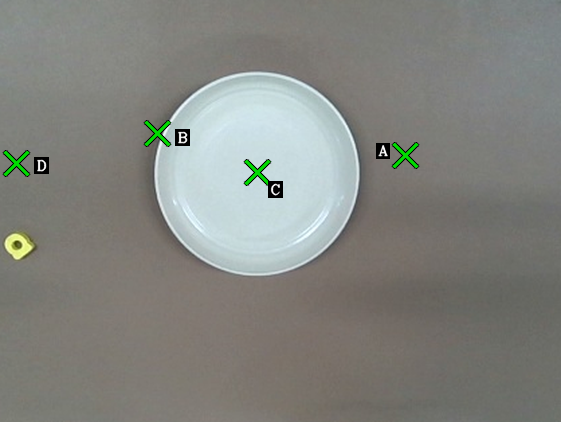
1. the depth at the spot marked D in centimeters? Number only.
51.7
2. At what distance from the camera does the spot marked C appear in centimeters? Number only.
52.6
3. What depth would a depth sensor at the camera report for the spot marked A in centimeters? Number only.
53.4
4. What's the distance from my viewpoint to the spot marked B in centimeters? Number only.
51.8
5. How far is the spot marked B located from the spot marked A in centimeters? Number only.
24.9
